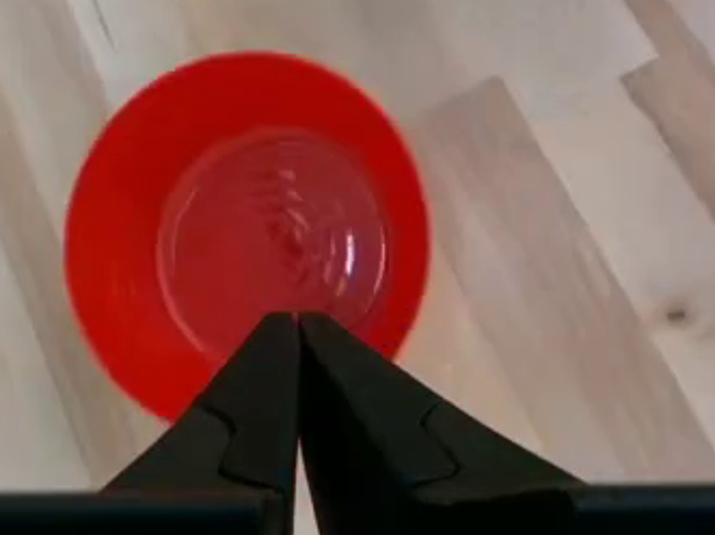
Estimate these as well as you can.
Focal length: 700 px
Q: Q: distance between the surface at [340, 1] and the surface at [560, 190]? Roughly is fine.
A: 4 in
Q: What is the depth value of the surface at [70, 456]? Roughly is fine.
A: 11 in
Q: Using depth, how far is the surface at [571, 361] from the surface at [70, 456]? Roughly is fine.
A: 7 in
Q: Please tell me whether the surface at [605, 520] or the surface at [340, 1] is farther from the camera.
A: the surface at [340, 1]
